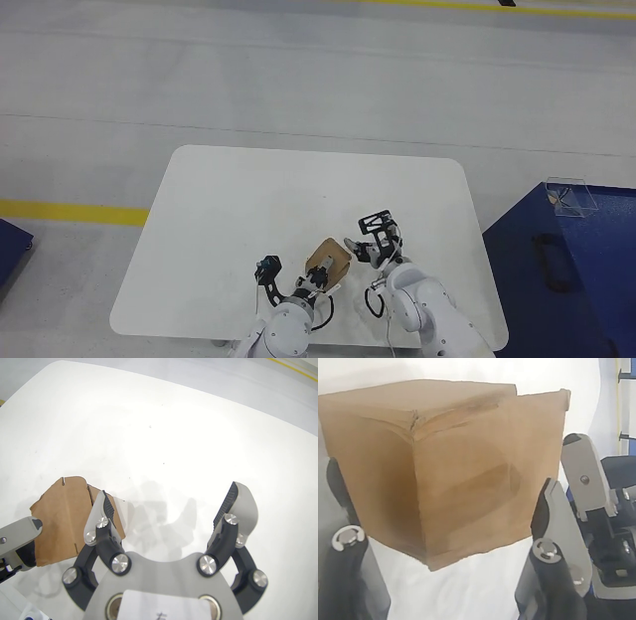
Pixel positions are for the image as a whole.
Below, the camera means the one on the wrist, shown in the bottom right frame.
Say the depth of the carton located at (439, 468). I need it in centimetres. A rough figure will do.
around 11 cm

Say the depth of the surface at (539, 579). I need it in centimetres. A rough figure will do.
around 9 cm

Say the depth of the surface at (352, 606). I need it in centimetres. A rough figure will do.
around 7 cm

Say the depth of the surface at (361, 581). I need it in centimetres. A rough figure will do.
around 8 cm

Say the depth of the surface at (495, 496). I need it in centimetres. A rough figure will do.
around 14 cm

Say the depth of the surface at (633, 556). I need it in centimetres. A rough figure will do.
around 18 cm

